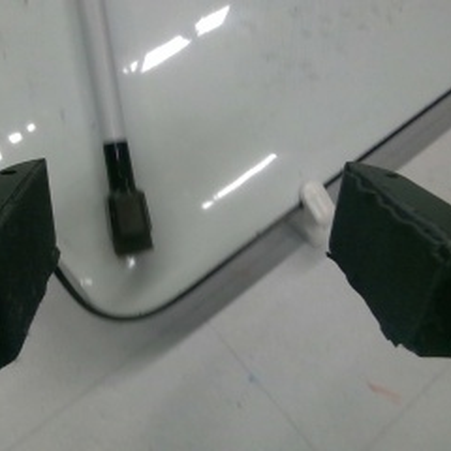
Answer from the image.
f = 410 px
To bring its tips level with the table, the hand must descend eleven centimetres.
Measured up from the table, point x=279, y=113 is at six centimetres.
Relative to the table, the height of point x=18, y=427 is zero centimetres.
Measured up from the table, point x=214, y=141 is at six centimetres.
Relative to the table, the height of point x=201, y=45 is nine centimetres.
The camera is twenty centimetres above the table.
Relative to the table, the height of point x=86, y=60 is ten centimetres.
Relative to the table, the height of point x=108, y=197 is seven centimetres.
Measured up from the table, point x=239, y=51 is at eight centimetres.
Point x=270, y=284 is zero centimetres above the table.
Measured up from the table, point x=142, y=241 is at six centimetres.
